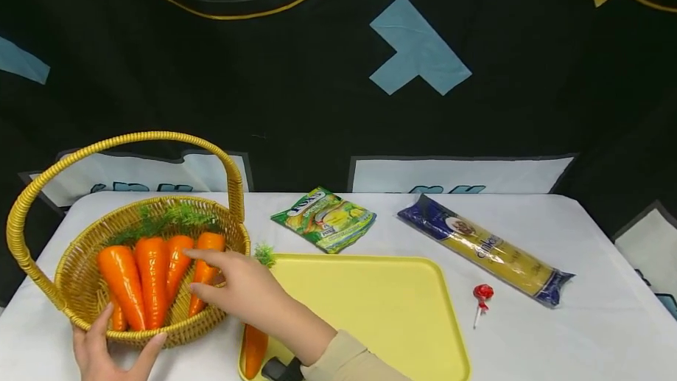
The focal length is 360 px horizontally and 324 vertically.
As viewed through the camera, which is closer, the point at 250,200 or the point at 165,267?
the point at 165,267

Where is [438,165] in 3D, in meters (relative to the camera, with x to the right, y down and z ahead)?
(0.195, -0.055, 0.718)

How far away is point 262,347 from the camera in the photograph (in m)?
0.46

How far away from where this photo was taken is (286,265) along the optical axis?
553 millimetres

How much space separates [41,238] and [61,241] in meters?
0.03

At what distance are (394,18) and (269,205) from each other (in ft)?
1.34

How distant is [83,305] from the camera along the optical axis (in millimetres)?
463

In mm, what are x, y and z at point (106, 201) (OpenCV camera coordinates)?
(-438, 22, 652)

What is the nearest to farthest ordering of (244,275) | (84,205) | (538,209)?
1. (244,275)
2. (84,205)
3. (538,209)

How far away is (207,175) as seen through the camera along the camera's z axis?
2.185ft

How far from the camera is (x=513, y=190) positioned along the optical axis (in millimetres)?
755

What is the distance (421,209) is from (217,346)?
1.390ft

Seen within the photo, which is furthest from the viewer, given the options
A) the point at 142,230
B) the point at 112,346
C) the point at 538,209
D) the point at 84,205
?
the point at 538,209

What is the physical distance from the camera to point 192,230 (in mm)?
587

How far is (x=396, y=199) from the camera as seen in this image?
71.4cm

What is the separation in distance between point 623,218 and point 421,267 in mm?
381

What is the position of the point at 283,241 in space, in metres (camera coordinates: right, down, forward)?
(-0.096, 0.100, 0.616)

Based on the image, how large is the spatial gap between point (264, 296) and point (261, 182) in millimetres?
372

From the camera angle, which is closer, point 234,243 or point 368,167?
point 234,243

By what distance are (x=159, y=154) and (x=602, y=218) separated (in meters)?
0.81

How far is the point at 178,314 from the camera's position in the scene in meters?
0.48

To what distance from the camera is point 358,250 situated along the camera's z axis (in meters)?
0.61

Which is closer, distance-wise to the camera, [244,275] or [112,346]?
[244,275]
